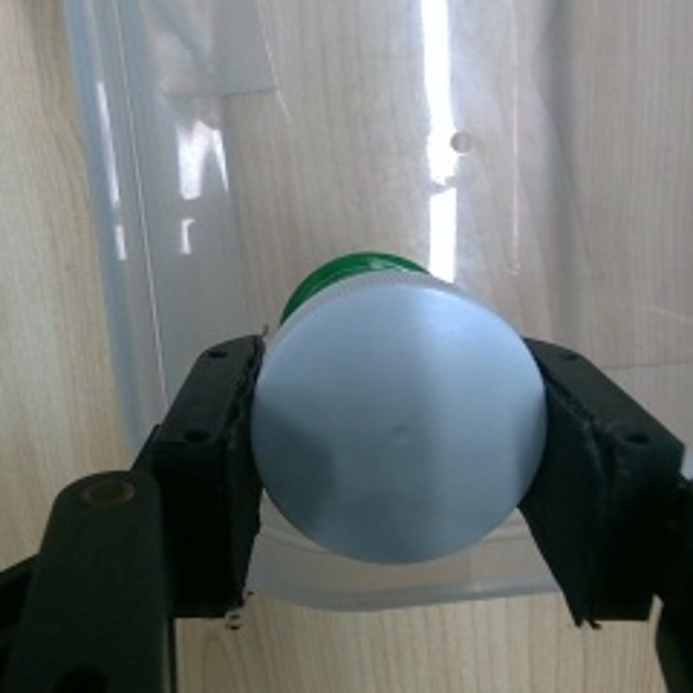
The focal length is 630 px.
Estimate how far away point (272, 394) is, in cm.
8.5
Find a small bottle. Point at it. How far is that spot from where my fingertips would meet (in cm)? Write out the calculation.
Where the fingertips would meet: at (380, 382), depth ≈ 11.2 cm
Small bottle: at (397, 405), depth ≈ 8.5 cm
Forward = object depth − fingertip depth = 8.5 − 11.2 = -2.7 cm
Right of the fingertips ≈ 0.0 cm
Down from the fingertips ≈ 0.2 cm
Straight-line distance = √(forward² + right² + down²) = √((-2.7)² + 0.0² + 0.2²) = 2.7 cm
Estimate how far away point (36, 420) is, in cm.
19.9
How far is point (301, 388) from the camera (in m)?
0.085
